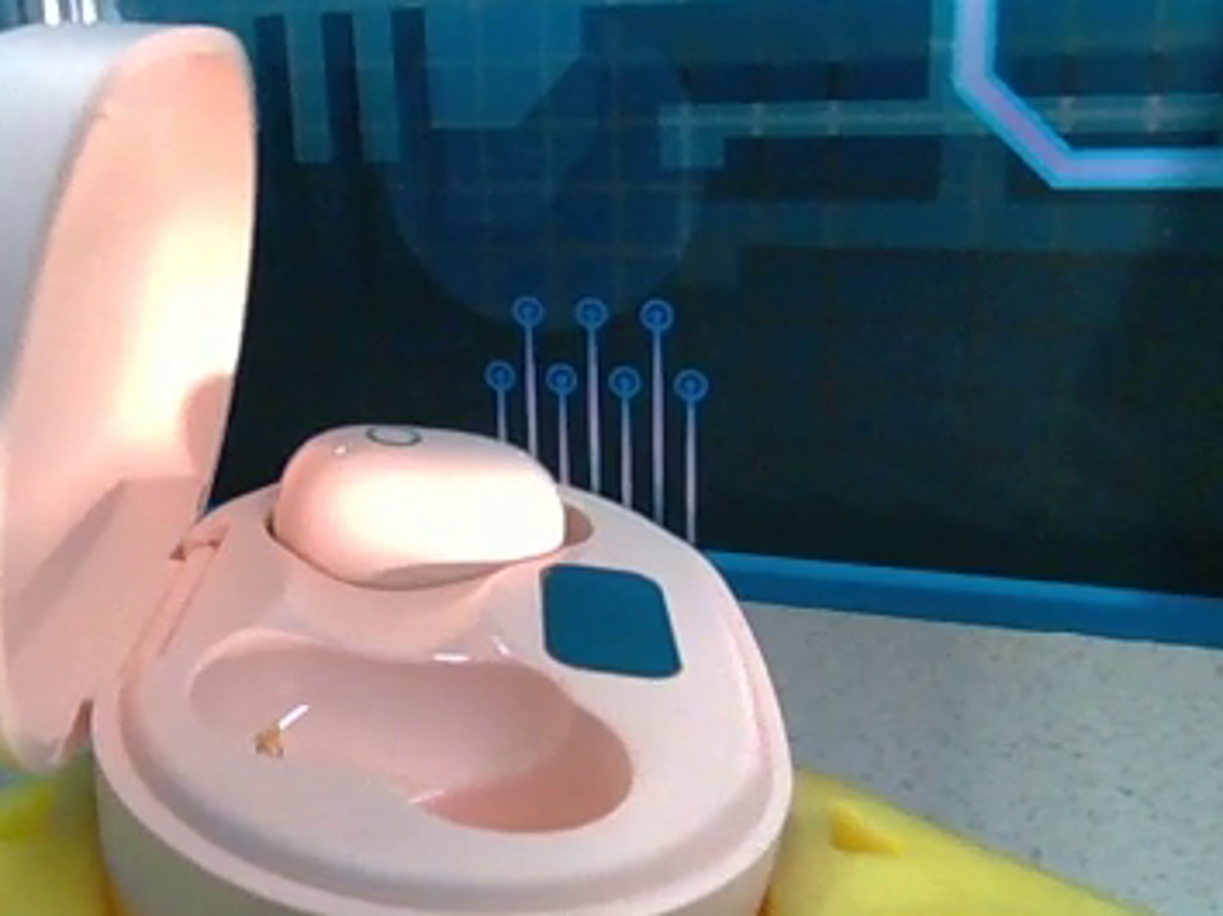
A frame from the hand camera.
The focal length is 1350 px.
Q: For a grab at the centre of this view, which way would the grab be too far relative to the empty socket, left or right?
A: right
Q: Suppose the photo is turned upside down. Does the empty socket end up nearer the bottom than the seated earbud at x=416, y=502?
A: no
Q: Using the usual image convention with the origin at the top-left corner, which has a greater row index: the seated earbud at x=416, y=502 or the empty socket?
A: the empty socket
